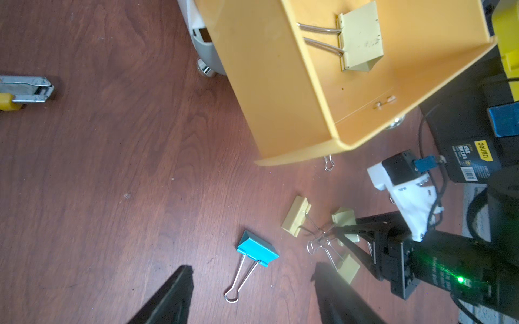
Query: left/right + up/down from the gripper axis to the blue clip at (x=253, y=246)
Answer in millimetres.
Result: Move 3 mm left and 103 mm down.
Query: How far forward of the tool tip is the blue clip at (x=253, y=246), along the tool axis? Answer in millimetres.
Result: About 101 mm, forward only.
